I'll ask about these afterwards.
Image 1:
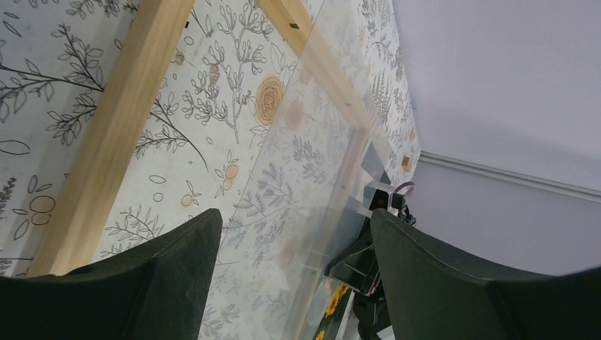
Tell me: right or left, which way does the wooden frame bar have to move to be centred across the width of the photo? Right
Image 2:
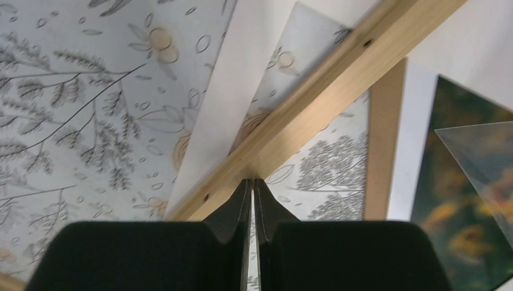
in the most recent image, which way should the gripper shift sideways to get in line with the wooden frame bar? Right
